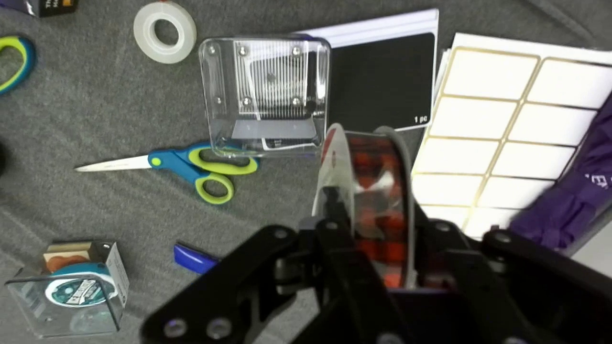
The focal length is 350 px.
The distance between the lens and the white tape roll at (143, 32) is 328 mm.
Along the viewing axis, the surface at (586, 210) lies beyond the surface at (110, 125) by 84 mm.
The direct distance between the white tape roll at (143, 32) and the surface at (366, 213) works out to 296 mm.
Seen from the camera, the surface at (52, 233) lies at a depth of 456 mm.
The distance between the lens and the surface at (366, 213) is 139 mm.
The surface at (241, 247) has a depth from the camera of 111 mm.
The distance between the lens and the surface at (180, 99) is 383 mm.
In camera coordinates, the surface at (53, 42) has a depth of 343 mm.
